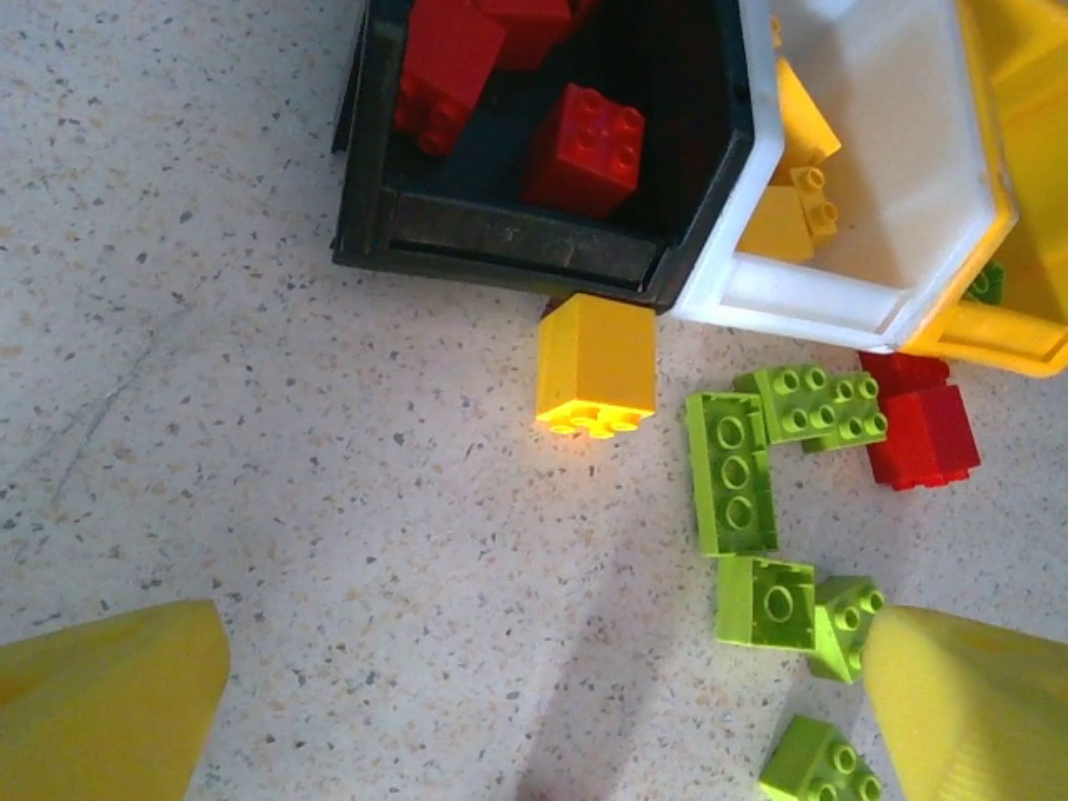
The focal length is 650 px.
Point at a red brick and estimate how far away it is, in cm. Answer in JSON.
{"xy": [918, 431], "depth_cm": 28.3}
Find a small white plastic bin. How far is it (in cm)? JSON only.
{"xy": [818, 304], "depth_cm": 25.8}
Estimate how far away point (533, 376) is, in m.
0.242
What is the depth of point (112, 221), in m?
0.194
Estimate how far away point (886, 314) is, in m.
0.273
